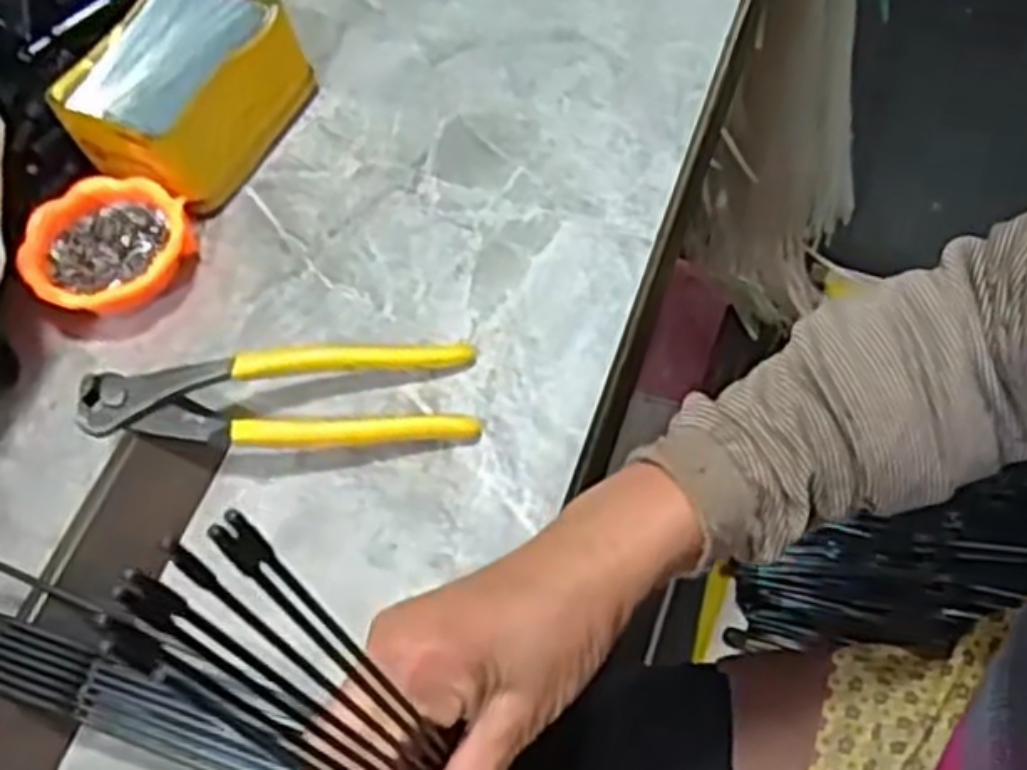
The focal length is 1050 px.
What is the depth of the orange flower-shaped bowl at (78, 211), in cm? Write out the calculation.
Opposite edges: (18, 245), (198, 245)
True size across the line of sight ≈ 8.9 cm
Apparent size = 198 - 18 = 180 px
Distance = focal length · true size / apparent size = 1050 · 8.9 / 180 = 51.9 cm
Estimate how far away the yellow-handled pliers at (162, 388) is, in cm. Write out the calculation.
Opposite edges: (76, 407), (478, 354)
True size across the line of sight ≈ 17.9 cm
Apparent size = √((478 - 76)² + (407 - 354)²) = 405 px
Distance = focal length · true size / apparent size = 1050 · 17.9 / 405 = 46.4 cm
